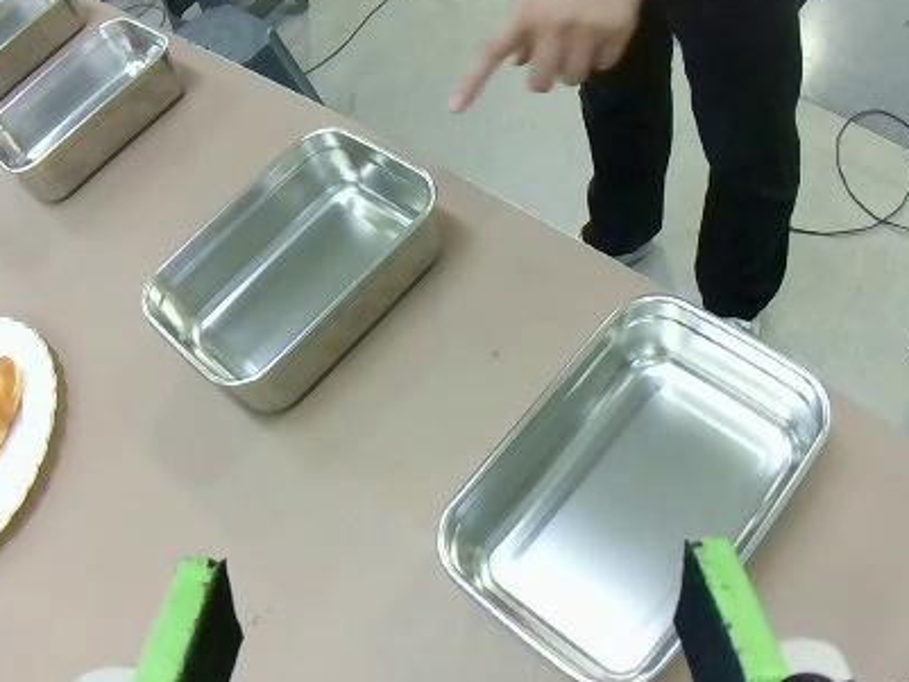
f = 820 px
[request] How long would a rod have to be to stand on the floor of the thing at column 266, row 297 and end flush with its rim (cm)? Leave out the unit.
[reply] 5.3
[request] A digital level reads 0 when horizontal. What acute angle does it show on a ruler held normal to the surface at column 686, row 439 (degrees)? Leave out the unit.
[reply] 89
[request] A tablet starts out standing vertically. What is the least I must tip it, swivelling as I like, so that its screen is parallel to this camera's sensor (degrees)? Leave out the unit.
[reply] 57
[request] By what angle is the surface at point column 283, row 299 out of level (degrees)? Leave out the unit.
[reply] 1
